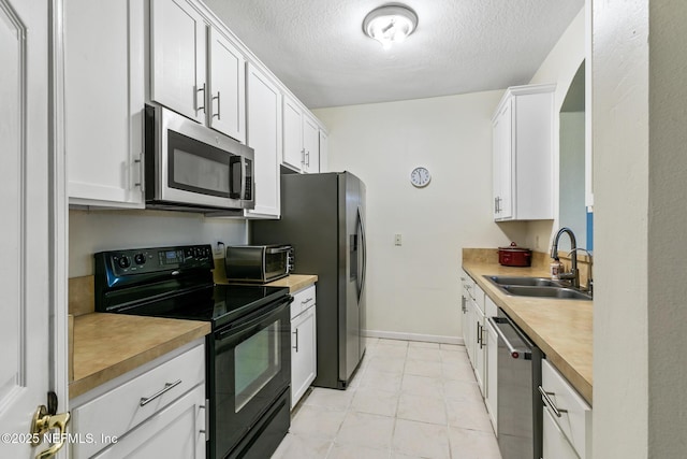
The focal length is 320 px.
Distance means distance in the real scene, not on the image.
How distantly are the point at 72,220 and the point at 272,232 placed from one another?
1331mm

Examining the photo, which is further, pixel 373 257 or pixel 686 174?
pixel 373 257

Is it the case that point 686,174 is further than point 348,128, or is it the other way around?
point 348,128

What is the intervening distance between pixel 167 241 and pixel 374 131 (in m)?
2.48

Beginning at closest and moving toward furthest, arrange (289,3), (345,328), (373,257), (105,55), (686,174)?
(686,174)
(105,55)
(289,3)
(345,328)
(373,257)

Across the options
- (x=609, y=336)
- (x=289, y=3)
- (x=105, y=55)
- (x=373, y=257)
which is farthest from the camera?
(x=373, y=257)

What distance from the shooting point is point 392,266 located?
3479 mm

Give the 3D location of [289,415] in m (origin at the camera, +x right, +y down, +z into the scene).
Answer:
(-0.32, 1.11, 1.89)

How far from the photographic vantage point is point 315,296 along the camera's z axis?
2.41 m

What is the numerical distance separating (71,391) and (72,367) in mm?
63

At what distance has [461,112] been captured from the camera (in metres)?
3.30

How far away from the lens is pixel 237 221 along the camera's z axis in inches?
97.4

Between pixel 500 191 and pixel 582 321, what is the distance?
188cm

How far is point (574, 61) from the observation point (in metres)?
2.12

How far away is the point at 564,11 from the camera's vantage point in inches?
79.4

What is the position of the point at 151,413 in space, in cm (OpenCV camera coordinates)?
(-59, 57, 98)

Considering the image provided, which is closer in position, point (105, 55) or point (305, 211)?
point (105, 55)

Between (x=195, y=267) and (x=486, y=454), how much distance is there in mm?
1948

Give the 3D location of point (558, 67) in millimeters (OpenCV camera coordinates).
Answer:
(1612, -1214, 2371)

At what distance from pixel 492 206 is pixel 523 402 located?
7.82 ft

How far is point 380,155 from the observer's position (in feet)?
11.5

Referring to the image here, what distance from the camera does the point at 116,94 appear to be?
1.18 m

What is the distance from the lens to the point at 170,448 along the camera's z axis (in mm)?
1057
